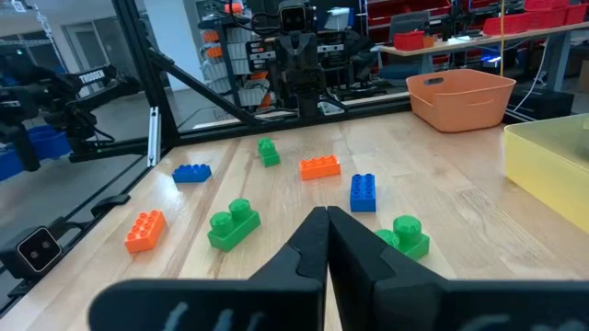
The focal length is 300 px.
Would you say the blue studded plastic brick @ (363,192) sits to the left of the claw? No
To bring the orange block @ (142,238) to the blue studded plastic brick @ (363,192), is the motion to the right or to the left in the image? Right
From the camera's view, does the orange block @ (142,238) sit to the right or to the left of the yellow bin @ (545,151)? Left
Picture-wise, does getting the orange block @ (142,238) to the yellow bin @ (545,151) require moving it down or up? Up
